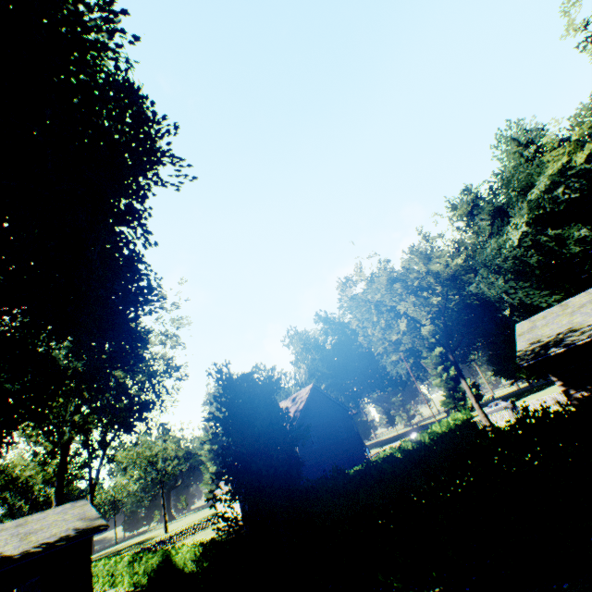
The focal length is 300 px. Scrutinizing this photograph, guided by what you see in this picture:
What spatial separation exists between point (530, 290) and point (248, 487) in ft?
193

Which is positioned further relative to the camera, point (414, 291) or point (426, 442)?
point (414, 291)

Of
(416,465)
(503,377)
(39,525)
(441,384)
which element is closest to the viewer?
(416,465)

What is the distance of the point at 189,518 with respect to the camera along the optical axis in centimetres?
7956

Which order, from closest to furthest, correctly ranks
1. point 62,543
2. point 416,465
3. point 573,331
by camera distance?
point 416,465 → point 573,331 → point 62,543

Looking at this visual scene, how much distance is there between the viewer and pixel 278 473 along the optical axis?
10.7m

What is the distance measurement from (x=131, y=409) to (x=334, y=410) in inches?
941

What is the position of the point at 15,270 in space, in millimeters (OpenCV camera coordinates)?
(-9433, -855, 9945)

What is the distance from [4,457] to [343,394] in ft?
205

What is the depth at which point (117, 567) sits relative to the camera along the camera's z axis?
26.2 metres

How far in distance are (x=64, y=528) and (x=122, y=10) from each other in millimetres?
23934

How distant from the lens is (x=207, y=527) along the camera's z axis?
4219cm

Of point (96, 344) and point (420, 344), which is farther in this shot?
point (420, 344)

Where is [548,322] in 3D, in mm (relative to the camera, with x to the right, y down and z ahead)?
(13688, 1426, 16016)

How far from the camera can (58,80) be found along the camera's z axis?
9.52m

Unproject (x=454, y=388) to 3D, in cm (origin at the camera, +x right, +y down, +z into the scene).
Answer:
(2845, 1651, 5309)

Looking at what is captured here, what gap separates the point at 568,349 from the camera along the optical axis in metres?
13.4

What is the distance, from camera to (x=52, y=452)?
1055 inches

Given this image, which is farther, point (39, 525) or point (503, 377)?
point (503, 377)

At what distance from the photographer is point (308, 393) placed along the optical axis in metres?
35.9

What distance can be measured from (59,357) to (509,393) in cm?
9237

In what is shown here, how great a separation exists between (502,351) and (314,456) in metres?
58.0

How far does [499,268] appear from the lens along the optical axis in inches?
1838
